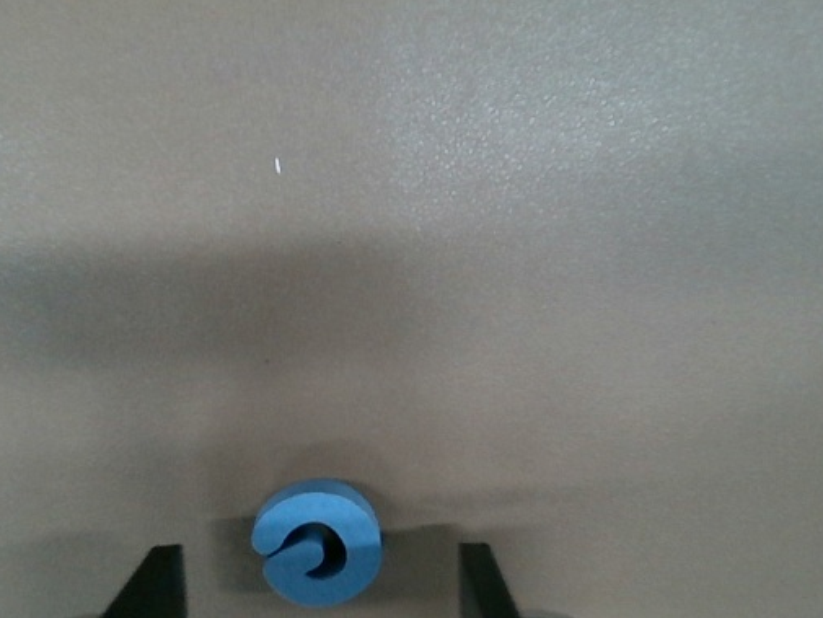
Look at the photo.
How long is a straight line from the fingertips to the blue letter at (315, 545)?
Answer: approximately 0.5 in
